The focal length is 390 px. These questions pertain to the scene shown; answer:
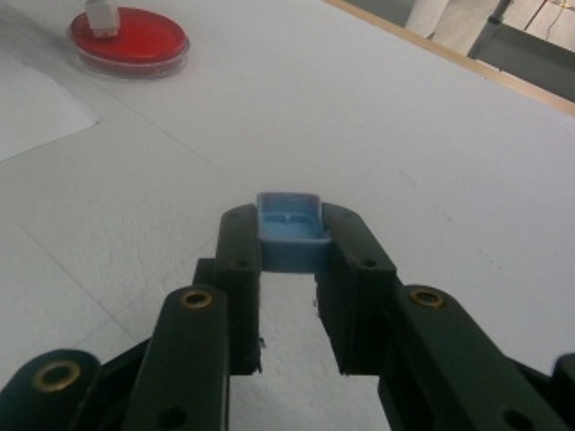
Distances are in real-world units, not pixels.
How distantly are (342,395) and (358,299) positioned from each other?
0.272 ft

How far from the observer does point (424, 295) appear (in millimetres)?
74

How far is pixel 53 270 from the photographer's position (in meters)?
0.143

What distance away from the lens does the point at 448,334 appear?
6.2 centimetres

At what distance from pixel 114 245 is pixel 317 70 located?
221mm

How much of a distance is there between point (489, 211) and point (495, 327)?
0.083 metres

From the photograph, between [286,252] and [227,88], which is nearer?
[286,252]

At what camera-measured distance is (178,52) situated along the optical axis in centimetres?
25.3

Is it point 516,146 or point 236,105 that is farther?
point 516,146

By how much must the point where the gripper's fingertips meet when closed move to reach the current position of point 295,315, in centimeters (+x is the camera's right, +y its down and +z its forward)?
(0.4, 3.2, 4.6)

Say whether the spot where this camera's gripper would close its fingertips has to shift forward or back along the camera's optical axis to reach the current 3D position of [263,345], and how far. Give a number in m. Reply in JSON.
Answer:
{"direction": "forward", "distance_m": 0.035}

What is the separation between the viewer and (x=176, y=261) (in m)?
0.162

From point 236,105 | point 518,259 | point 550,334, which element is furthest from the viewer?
point 236,105

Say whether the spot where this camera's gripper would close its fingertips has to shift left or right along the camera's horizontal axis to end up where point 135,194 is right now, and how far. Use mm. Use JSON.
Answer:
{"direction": "left", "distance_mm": 71}

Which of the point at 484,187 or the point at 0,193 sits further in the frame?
the point at 484,187

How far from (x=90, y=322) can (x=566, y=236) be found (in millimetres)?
257

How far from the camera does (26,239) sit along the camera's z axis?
148mm

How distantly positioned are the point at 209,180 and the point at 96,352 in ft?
0.326

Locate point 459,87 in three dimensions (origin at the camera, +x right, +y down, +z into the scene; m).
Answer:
(0.148, -0.112, 0.353)

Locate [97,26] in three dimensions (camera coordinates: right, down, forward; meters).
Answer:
(-0.121, -0.121, 0.237)

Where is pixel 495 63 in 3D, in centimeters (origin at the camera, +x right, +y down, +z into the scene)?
(75.5, -55.7, 149.7)

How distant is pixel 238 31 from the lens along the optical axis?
1.070ft

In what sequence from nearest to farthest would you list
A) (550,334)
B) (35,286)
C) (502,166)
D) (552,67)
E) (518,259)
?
(35,286)
(550,334)
(518,259)
(502,166)
(552,67)

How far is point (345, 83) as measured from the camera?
0.309 m

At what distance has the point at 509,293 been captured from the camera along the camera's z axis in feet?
0.646

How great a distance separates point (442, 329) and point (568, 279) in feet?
0.637

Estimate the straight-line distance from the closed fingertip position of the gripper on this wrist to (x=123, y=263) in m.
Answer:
0.078
